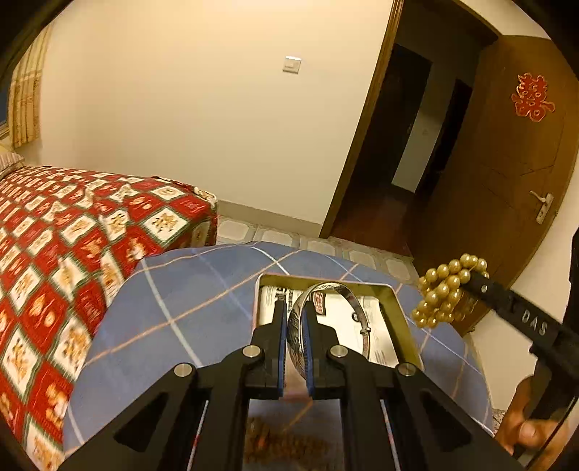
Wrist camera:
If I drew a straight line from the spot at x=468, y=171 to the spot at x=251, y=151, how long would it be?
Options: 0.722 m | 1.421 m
1.421 m

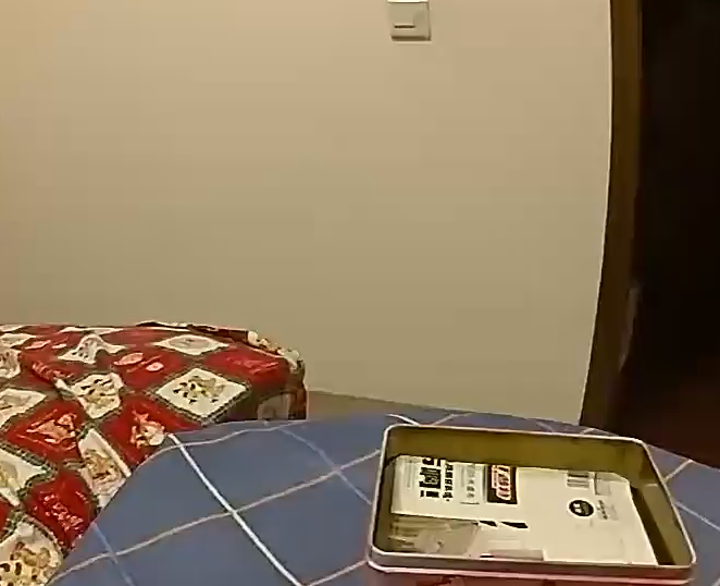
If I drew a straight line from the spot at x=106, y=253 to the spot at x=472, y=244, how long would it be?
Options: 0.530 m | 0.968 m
0.968 m

